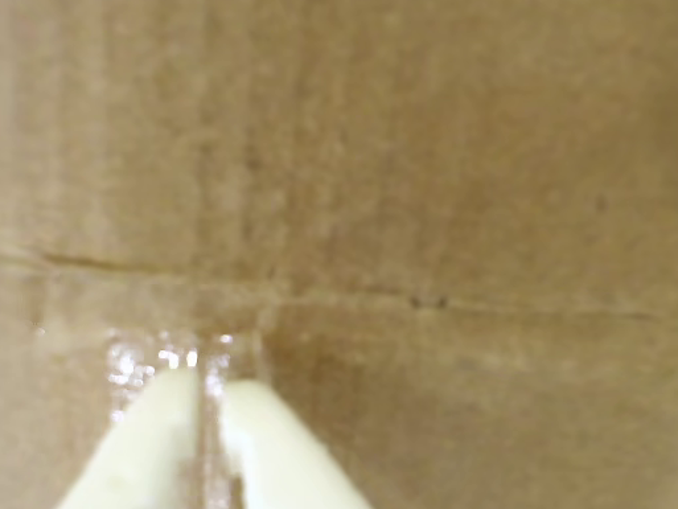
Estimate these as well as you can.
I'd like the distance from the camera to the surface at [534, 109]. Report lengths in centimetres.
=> 8.7 cm
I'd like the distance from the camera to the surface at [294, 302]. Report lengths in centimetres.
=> 9.1 cm
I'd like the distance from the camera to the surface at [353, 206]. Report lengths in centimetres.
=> 8.9 cm
